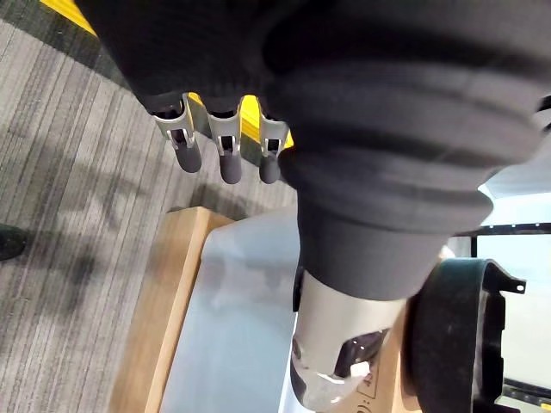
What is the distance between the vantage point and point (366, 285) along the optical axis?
0.08 m

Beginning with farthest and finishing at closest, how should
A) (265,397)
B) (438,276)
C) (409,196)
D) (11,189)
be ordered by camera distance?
(11,189)
(265,397)
(438,276)
(409,196)

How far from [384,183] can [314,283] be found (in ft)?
0.15

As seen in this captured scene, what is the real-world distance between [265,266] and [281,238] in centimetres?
4.8

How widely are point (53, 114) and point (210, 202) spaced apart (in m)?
0.36

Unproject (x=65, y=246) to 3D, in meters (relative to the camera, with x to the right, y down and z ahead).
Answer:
(-0.419, 0.060, 0.504)

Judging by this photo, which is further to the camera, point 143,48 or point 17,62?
point 17,62

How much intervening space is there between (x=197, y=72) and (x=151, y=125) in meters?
0.64

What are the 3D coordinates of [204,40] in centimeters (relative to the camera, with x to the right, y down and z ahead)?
(-1.9, -4.3, 6.4)

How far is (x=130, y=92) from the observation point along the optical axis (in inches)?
23.18

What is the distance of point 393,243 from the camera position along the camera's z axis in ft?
0.23

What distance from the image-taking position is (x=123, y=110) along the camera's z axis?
577mm

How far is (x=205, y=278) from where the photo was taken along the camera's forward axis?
0.51 metres

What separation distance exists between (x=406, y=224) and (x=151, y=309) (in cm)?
64.6

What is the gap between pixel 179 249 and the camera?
22.83 inches

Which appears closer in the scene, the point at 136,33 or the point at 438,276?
the point at 136,33

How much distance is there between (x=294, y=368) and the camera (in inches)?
4.49

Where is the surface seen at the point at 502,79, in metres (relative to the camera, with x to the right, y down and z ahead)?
(0.041, -0.025, 0.048)

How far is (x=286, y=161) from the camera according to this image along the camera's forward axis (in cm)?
7.8

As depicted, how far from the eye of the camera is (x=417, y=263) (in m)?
0.08

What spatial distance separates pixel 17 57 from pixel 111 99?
0.15 metres

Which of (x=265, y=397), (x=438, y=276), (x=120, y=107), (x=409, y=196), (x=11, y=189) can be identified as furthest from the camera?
(x=120, y=107)

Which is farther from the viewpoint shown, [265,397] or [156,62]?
[265,397]
